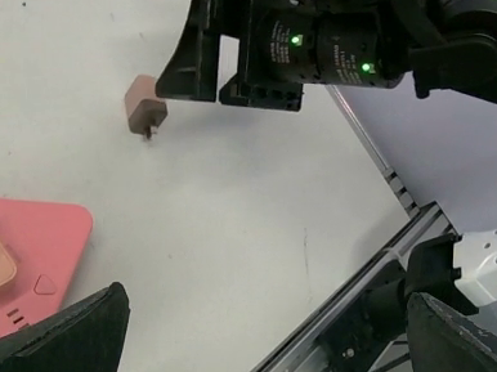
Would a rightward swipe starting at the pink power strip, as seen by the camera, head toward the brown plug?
yes
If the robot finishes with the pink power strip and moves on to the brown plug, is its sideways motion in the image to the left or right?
right
